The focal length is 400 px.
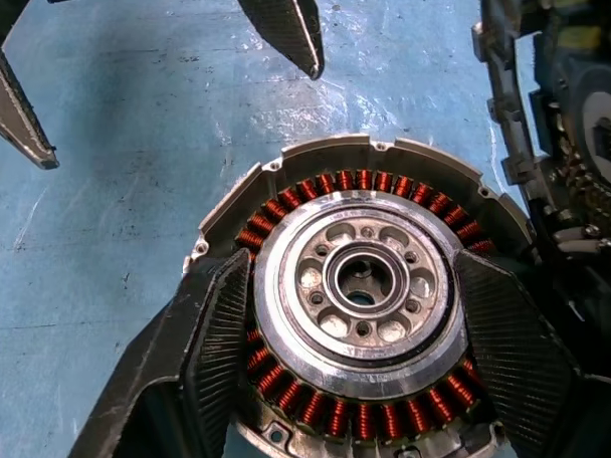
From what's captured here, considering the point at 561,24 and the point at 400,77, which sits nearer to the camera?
the point at 561,24

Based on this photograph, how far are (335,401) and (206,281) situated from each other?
0.122 feet

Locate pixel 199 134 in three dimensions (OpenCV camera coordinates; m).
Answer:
(-0.046, -0.041, 0.171)

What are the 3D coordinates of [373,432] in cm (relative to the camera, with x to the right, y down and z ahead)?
(1.4, 4.2, 8.0)

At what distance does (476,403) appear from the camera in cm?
8.3

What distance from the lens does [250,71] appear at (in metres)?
0.192

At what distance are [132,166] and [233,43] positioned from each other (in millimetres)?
91

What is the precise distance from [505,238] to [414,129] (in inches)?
3.04

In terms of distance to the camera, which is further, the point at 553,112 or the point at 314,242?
the point at 314,242

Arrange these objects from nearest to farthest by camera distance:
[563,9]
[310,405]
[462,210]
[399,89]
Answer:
[563,9] → [310,405] → [462,210] → [399,89]

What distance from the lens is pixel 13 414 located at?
0.365ft

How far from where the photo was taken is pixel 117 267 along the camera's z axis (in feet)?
0.443

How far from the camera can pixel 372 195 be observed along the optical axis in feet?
0.352

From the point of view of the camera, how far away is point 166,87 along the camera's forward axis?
0.188 meters

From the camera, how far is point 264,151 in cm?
16.3

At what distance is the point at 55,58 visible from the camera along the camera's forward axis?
20.9 centimetres

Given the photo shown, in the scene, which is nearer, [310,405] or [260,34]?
[310,405]

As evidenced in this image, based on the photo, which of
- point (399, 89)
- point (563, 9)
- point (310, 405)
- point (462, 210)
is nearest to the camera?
point (563, 9)

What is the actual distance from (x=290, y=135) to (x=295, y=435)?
11.9cm

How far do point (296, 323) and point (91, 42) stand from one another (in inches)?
8.18

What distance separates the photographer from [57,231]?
14.6 cm

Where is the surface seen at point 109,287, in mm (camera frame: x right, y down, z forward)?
(-65, 20, 130)

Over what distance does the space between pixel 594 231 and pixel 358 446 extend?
6.1cm
